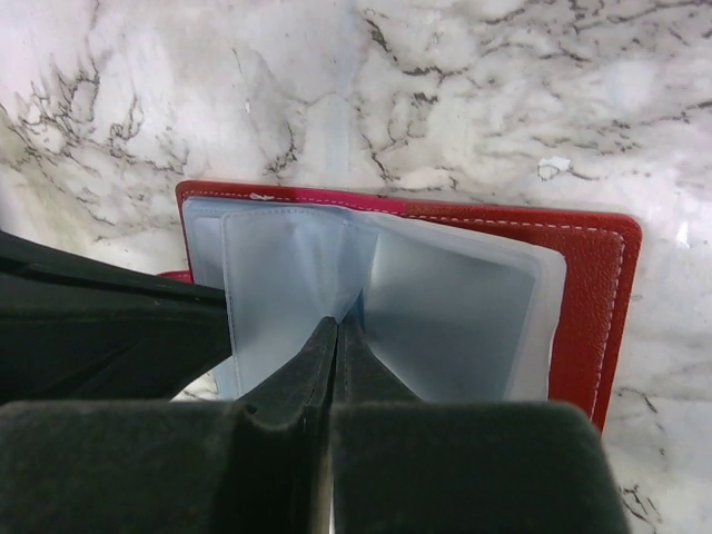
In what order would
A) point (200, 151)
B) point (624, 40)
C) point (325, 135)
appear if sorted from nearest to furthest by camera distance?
point (624, 40)
point (325, 135)
point (200, 151)

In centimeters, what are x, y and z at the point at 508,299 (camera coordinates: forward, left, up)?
(11.7, -4.0, -0.8)

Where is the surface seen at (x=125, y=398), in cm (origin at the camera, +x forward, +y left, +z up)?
(13.2, 7.1, -3.9)

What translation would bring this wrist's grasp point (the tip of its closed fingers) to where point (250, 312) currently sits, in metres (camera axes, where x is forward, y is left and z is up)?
(0.009, 0.033, 0.004)

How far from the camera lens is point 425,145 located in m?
0.12

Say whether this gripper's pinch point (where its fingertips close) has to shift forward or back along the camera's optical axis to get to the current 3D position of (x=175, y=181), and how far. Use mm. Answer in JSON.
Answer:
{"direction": "forward", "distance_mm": 30}

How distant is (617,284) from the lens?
0.352 feet

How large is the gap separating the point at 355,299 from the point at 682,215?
92mm

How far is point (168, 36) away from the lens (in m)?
0.15

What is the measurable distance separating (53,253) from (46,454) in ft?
0.37

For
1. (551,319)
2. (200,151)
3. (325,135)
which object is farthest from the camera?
(200,151)

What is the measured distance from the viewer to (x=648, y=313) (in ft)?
0.35

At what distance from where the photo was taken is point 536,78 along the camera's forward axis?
10.2cm

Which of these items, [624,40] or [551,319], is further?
[551,319]

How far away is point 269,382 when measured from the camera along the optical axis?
9.0cm

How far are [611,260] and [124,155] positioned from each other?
0.19m

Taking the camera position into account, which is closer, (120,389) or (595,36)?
(595,36)

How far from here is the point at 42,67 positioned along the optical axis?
197 millimetres

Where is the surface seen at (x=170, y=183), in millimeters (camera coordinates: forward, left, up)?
(181, 78, 36)

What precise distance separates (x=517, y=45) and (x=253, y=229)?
99mm

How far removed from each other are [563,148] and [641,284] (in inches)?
1.52

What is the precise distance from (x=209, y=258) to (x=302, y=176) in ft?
0.17

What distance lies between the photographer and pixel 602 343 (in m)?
0.11

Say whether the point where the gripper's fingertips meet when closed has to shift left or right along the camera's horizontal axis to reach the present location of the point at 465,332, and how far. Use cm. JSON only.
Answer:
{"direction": "right", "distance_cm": 3.8}

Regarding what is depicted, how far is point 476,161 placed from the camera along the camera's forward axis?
0.12m

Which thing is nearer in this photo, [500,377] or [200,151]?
[500,377]

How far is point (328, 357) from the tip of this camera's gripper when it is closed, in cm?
4.4
